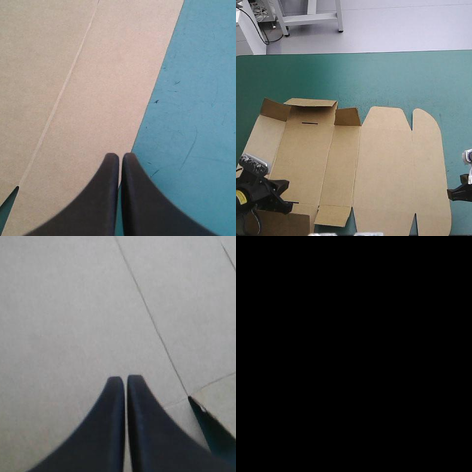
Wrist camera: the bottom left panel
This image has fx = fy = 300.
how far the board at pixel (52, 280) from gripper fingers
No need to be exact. 15 centimetres
